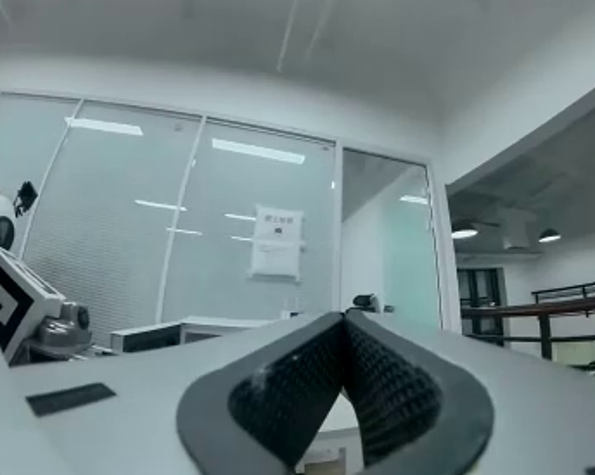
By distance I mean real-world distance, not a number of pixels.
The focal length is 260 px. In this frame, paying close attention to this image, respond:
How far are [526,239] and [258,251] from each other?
16.948 ft

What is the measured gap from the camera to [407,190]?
2206 millimetres

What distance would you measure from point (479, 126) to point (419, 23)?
121.6cm

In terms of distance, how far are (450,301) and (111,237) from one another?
98.75 inches

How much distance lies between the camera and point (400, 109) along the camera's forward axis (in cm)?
226.0

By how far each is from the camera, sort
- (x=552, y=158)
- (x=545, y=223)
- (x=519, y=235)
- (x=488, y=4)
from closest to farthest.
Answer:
(x=488, y=4)
(x=552, y=158)
(x=519, y=235)
(x=545, y=223)

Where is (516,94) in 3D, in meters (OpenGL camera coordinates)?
(1.581, 1.000, -1.293)

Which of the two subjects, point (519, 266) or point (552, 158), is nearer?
point (552, 158)

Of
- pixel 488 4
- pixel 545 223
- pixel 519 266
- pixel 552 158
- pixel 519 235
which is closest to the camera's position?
pixel 488 4

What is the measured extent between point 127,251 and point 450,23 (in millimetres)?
3323

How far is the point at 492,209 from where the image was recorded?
4094mm

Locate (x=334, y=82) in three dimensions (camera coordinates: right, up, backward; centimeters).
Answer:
(32.0, 148.1, -219.0)

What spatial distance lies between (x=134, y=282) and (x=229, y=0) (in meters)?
2.490

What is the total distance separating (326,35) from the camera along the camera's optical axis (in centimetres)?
211.0

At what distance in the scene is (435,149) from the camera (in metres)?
2.230

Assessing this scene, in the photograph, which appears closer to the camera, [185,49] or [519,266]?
[185,49]

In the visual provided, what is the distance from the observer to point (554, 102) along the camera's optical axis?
3.278ft

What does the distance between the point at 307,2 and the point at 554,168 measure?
5.150m

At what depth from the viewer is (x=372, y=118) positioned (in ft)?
7.130

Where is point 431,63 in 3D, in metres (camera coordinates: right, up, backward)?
(1.434, 1.892, -2.189)

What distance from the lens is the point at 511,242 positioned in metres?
3.890

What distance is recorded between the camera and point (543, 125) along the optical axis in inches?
43.89

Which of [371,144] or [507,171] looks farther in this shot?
[507,171]
